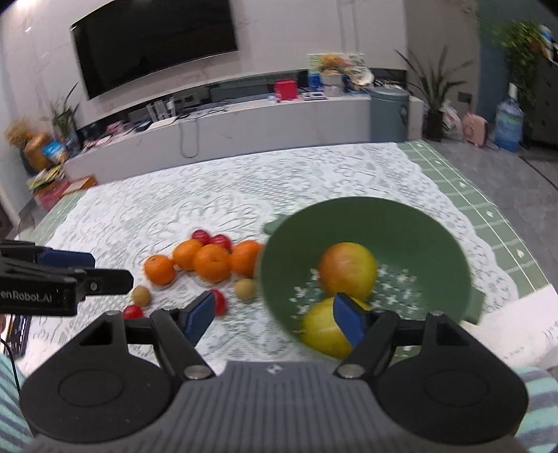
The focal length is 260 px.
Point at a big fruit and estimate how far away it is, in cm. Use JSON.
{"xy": [347, 268], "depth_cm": 24.4}
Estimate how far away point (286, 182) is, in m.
0.50
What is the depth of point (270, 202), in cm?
45.2
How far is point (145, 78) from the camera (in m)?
1.47
